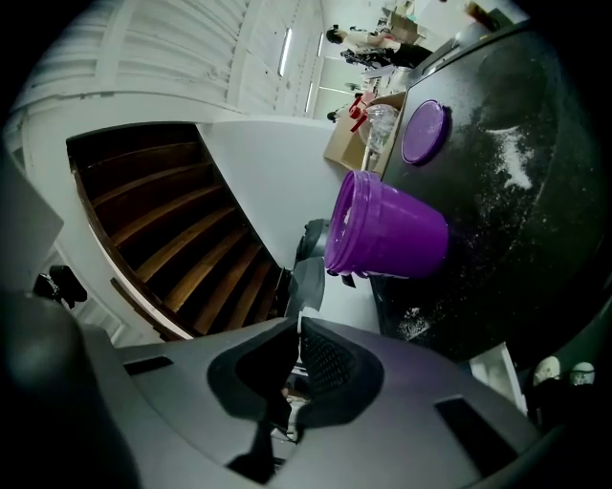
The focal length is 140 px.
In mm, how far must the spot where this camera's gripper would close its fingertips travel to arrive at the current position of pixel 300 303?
392

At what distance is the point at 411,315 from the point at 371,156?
0.831 meters

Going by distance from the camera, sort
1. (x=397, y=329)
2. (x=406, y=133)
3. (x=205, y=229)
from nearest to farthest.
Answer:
(x=397, y=329), (x=406, y=133), (x=205, y=229)

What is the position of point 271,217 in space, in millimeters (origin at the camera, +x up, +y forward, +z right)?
(344, 1575, -353)

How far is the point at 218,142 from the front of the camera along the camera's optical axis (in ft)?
3.830

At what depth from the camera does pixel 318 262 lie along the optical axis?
2.210ft

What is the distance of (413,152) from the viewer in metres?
0.250

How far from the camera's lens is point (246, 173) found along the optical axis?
1328mm

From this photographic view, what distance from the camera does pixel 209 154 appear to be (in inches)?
47.33

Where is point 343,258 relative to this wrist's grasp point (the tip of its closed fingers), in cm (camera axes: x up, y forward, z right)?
(4.0, 6.8, 5.8)

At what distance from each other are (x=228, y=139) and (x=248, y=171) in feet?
1.314

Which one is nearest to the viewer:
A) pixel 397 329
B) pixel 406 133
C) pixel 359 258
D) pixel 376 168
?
pixel 359 258

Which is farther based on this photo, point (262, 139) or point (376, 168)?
point (262, 139)

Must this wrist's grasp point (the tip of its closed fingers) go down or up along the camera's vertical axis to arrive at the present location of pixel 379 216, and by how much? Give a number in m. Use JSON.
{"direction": "up", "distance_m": 0.089}

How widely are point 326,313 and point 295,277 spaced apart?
0.186 metres

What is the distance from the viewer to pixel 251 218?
1.599 m

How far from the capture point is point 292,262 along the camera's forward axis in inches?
75.35

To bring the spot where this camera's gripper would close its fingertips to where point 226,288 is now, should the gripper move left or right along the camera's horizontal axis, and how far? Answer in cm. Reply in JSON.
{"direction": "left", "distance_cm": 66.9}

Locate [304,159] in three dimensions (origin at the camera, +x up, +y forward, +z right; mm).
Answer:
(825, 1228, 18)

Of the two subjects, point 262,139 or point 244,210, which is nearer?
point 262,139

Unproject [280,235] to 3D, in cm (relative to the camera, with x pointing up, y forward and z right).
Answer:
(14.9, 169.9, -26.1)

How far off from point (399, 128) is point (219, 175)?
158.6cm

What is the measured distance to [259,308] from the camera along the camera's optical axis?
1.532 m

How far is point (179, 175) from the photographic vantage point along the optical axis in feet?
2.983

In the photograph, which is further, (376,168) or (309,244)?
(309,244)

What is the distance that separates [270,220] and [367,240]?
1.537 m

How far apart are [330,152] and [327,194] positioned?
400mm
